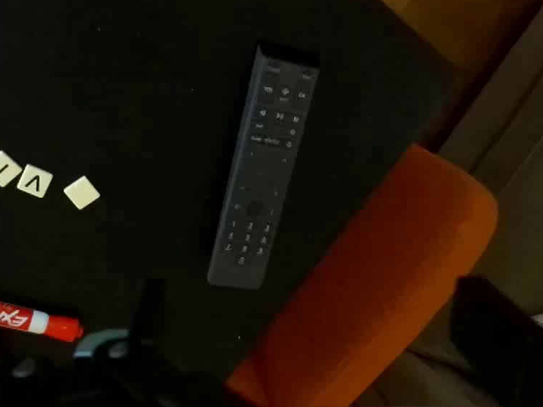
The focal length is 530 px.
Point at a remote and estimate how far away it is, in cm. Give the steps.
Pixel: (285, 69)
Opposite edges: (237, 288), (289, 51)
Size in the image = √((289 − 237)² + (288 − 51)²) = 243 px
Real size ≈ 17.6 cm
Distance = focal length × real size / size in the image = 530 × 17.6 / 243 = 38.4 cm
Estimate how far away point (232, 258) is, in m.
0.40
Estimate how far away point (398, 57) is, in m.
0.39
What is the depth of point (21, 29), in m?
0.33
